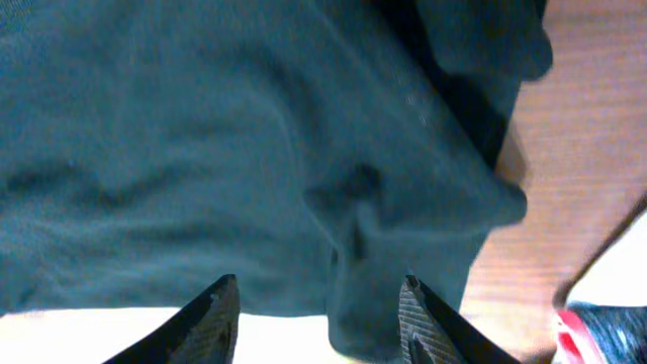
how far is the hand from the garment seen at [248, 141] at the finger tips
About 85 millimeters.

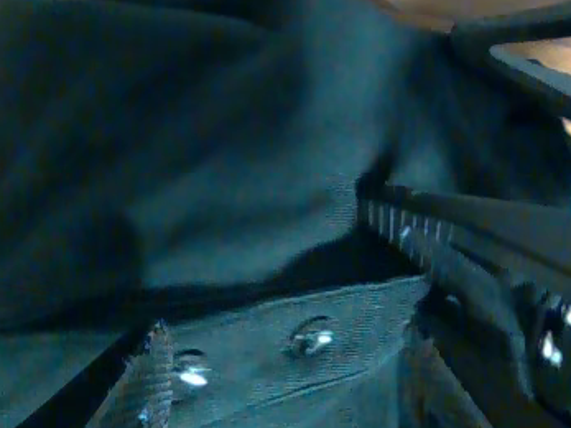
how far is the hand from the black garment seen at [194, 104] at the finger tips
About 82 millimeters.

